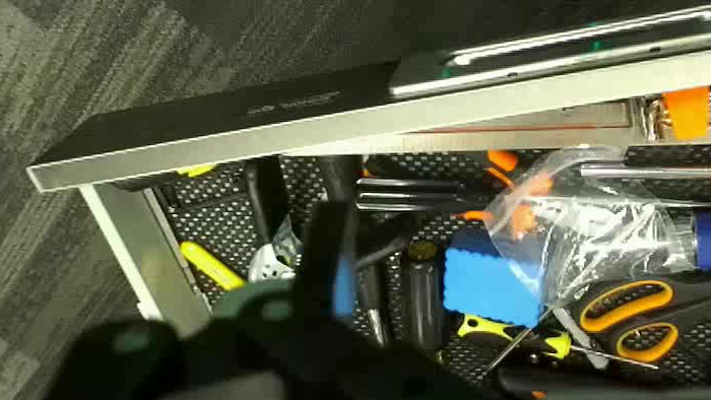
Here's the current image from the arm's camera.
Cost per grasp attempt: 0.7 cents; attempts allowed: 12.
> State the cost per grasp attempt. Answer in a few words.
0.7 cents
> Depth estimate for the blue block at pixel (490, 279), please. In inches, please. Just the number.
18.3
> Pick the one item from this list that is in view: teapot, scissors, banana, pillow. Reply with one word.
Scissors
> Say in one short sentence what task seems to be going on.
The gripper seems to be reaching into an open drawer of tools, perhaps to pick something up.
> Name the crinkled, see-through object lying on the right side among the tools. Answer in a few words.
A clear plastic bag
